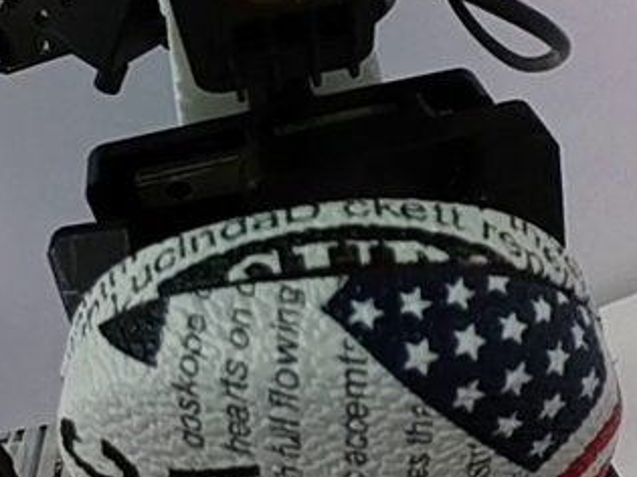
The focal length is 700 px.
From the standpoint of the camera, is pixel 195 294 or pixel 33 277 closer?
pixel 195 294

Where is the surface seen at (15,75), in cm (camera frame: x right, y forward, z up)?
(-26.5, 55.4, 13.7)

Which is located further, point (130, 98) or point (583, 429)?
point (130, 98)

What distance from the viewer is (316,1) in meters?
0.112

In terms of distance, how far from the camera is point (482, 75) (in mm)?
635

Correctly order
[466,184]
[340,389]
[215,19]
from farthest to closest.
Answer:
[466,184], [215,19], [340,389]

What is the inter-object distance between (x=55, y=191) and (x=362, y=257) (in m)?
0.597

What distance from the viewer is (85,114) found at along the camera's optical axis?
0.579m

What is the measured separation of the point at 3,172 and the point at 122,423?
0.597 meters

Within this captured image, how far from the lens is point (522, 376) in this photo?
0.193 ft

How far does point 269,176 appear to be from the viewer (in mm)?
154

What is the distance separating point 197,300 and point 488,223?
0.028m

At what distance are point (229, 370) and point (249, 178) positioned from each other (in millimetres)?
104

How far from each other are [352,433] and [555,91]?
663 millimetres

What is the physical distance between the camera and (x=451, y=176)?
161mm

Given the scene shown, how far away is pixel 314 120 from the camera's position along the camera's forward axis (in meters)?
0.168

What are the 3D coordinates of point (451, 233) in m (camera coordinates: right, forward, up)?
(0.012, 0.063, 0.000)

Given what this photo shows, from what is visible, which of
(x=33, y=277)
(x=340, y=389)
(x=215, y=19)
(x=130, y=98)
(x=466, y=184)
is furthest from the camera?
(x=33, y=277)

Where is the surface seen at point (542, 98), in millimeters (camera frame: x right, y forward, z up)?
(224, 656, 136)

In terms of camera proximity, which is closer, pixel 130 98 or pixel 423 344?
pixel 423 344

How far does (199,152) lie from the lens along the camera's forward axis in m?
0.167

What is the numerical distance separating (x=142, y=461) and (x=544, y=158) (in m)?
0.120

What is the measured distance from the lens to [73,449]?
0.065 m
